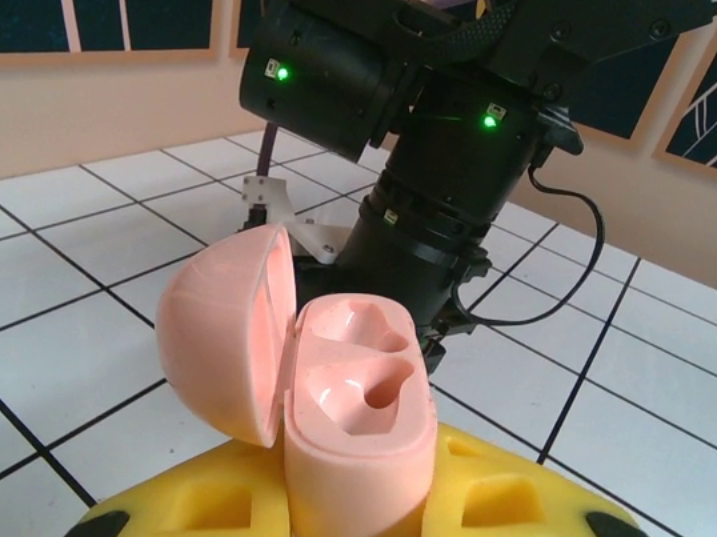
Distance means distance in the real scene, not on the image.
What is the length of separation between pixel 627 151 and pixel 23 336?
2.192 feet

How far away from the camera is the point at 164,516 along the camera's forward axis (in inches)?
2.43

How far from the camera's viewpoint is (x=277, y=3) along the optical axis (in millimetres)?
204

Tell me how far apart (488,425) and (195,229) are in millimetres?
296

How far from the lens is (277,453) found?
0.248 feet

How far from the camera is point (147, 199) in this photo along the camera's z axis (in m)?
0.497

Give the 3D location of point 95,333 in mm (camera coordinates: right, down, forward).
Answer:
(-169, 42, 331)

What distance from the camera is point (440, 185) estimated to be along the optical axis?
21.9cm

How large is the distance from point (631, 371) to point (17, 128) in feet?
1.862

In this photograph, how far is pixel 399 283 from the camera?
0.235m

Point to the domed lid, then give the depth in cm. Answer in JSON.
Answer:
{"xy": [224, 341], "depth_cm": 6.0}

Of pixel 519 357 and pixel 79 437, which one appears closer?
pixel 79 437

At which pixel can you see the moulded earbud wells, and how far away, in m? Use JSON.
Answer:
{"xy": [375, 388], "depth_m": 0.080}

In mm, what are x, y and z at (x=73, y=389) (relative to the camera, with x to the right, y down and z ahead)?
(-161, 69, 292)

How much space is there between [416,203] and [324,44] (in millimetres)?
74

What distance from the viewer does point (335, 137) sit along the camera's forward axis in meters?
0.221

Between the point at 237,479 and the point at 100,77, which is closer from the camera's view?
the point at 237,479

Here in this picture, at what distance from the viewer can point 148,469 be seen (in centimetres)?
26.1

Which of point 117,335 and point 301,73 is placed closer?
point 301,73
